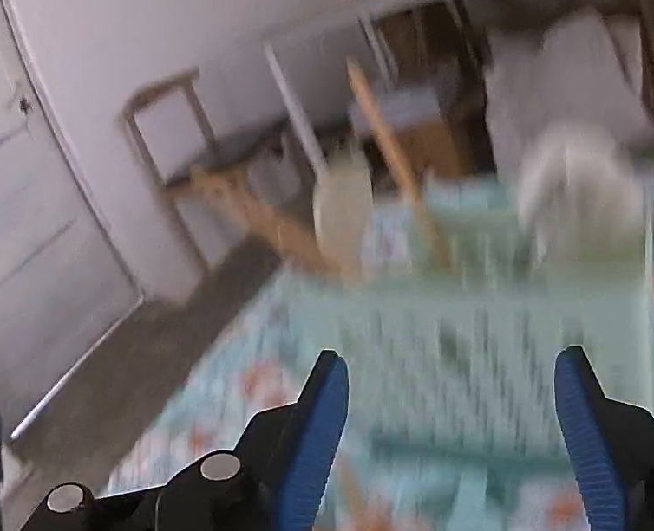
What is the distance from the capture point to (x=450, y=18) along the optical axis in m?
1.931

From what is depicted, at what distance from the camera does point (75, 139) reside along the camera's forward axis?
161.5 centimetres

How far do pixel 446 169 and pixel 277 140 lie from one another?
0.537 metres

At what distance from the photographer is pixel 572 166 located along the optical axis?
8.01 inches

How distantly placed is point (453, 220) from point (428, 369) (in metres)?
0.076

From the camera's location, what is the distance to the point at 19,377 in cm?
163.2

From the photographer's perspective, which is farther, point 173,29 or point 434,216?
point 173,29

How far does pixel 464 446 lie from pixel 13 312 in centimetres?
176.9

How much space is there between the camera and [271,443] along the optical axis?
91 mm

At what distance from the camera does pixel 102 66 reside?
5.320ft

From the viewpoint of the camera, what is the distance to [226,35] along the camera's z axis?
6.256ft

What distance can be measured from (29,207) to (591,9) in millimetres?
2117

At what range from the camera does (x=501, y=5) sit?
184.9 cm

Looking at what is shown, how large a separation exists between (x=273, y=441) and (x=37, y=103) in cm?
187.4

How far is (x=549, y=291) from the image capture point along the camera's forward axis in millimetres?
190

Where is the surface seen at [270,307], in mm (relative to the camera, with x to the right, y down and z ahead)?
(-56, 41, 518)

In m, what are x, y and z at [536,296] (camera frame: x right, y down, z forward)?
(0.079, 0.013, 0.193)

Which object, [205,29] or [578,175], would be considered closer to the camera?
[578,175]

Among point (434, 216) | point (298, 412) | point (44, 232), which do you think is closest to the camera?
point (298, 412)

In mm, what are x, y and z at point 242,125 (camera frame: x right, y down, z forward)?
(-340, -529, 2001)

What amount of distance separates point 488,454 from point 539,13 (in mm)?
1968

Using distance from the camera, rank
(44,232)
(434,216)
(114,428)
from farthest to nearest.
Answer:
(44,232) > (114,428) > (434,216)

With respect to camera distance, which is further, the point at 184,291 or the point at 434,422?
the point at 184,291
